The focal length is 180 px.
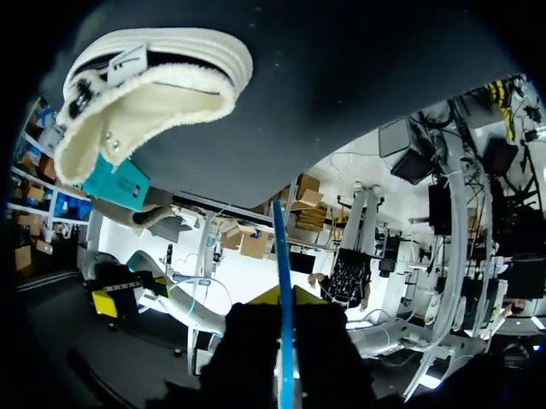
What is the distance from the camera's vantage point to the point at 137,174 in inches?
20.25

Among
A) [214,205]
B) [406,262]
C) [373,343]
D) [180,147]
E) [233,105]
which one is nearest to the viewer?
[233,105]

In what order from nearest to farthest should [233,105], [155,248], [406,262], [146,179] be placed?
[233,105] < [146,179] < [155,248] < [406,262]

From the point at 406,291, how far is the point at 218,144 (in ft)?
16.483

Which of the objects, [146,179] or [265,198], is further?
[146,179]

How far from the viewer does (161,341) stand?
221.6cm

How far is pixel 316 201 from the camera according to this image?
2012 mm

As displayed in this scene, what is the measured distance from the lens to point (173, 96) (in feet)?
0.420

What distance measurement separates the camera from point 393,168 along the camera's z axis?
32.60 inches

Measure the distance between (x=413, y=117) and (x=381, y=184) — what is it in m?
1.180

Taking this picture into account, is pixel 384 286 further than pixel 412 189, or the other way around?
pixel 384 286

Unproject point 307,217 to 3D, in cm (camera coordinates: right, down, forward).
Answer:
(55.0, 20.5, 284.7)

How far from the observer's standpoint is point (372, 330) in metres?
0.431

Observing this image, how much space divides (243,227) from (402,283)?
4200mm

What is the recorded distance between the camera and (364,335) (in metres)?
0.402

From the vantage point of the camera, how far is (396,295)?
10.553ft

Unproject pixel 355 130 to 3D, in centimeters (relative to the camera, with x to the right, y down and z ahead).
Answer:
(8.9, -8.3, 16.9)

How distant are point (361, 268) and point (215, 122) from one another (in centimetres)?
182.1

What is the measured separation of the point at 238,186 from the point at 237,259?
286.3 cm

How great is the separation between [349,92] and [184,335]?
3886 mm

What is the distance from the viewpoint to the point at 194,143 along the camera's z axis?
0.285 m

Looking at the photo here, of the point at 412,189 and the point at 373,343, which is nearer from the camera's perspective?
the point at 373,343

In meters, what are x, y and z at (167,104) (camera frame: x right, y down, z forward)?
(-0.100, -0.096, 0.129)
